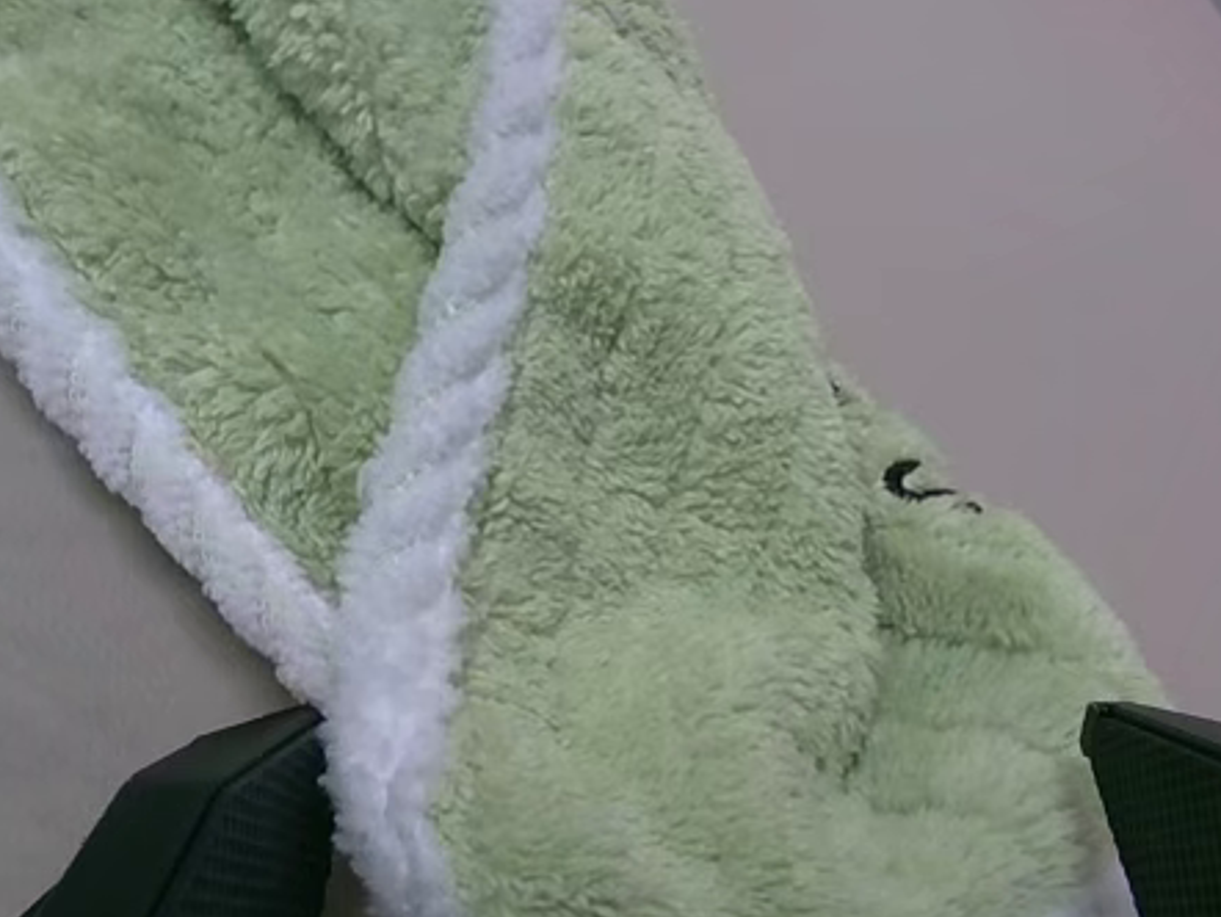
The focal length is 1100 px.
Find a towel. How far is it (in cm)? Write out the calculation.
Pixel: (645, 622)
Endpoints: (230, 620), (774, 222)
Size in the image = sqrt((774 - 230)**2 + (620 - 222)**2) = 674 px
Physical size ~ 6.7 cm
Depth = focal length * physical size / size in the image = 1100 * 6.7 / 674 = 10.9 cm
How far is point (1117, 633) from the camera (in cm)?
11.2
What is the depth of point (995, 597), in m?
0.110
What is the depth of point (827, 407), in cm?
11.2
